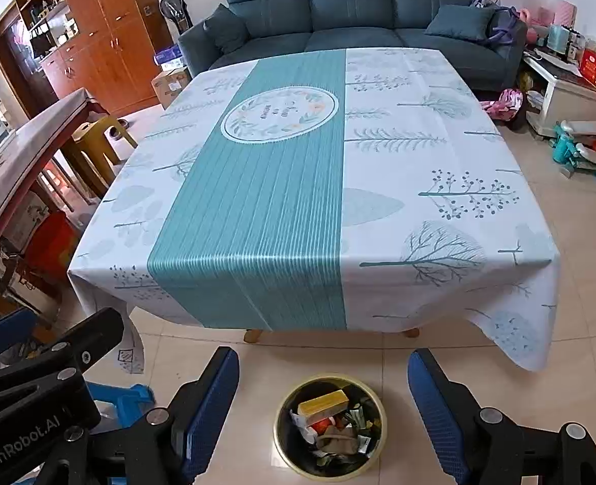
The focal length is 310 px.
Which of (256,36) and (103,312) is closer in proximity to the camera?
(103,312)

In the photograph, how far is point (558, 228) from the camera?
98.6 cm

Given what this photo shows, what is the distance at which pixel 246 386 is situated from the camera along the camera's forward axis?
858 millimetres

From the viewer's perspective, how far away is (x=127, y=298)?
1.358 ft

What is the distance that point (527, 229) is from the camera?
27.7 centimetres

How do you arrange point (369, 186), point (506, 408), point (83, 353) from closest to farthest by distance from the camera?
point (83, 353) < point (369, 186) < point (506, 408)

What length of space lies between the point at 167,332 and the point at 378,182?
94.5 centimetres

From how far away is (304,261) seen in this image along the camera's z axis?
30.5cm

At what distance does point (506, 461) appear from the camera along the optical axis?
0.052 meters

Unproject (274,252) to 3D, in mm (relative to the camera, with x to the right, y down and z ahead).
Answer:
(-23, 10, 314)

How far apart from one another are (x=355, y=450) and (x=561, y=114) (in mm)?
1905

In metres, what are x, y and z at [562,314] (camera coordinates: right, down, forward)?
(0.909, 0.221, 0.770)

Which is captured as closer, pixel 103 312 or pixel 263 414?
pixel 103 312

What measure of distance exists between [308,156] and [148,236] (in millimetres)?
234

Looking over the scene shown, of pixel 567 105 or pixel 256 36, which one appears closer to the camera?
pixel 567 105

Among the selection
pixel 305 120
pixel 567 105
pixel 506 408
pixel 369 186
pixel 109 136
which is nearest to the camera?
pixel 369 186

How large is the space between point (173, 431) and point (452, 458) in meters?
0.083

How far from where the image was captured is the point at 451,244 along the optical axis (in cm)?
28.3

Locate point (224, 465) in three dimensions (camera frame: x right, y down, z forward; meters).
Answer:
(-0.230, 0.633, 0.716)

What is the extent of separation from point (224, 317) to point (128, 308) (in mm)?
255

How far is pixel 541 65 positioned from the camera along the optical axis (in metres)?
1.128

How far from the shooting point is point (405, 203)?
326 mm

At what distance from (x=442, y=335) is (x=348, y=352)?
0.292m
